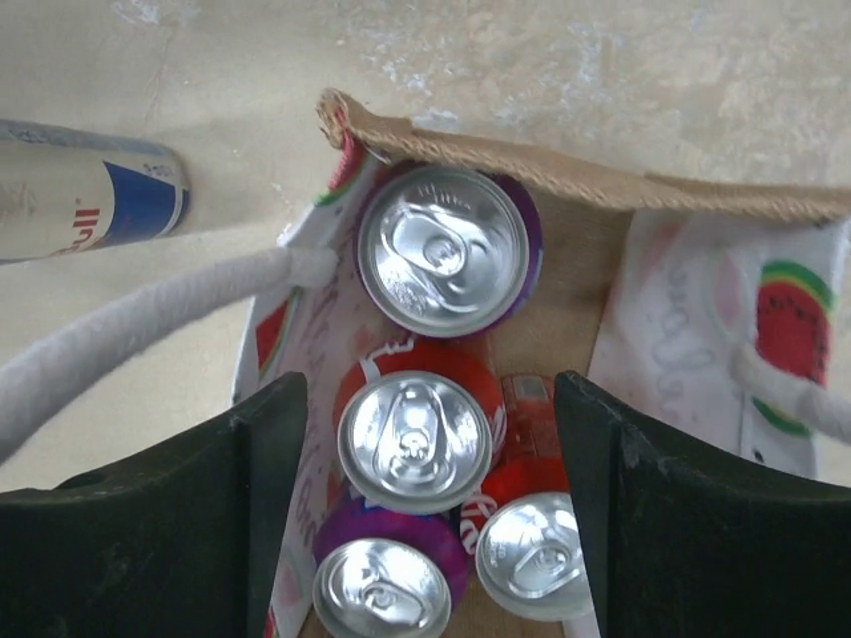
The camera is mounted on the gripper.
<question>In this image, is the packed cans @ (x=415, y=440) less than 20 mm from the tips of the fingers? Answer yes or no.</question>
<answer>No.</answer>
